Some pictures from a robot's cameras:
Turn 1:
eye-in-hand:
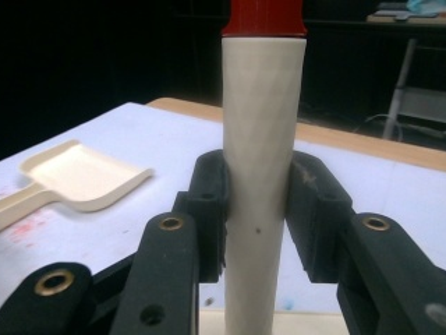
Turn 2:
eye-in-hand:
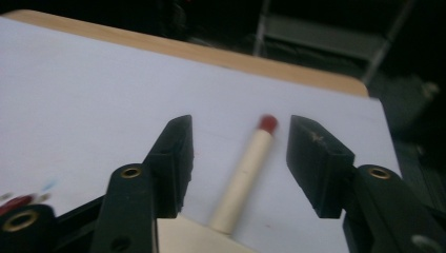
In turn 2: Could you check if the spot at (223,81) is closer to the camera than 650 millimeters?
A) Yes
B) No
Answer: A
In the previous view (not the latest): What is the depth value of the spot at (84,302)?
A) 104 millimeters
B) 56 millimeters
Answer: B
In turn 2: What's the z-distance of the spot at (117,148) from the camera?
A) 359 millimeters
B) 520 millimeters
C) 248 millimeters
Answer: C
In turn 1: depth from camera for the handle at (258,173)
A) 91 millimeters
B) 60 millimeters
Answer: A
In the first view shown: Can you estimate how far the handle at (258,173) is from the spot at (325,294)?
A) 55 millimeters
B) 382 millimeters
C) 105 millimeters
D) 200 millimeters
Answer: D
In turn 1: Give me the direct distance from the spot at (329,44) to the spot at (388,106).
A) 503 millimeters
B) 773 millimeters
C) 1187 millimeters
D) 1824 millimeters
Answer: A
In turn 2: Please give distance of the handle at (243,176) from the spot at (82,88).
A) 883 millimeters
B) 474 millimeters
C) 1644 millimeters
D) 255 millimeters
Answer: D
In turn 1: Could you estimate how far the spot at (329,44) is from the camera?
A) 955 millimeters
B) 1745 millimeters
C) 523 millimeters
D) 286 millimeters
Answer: B
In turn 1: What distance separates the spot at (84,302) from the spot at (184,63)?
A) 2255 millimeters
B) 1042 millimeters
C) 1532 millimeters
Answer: C
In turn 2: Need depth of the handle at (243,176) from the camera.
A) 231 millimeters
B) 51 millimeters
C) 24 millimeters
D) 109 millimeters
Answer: A
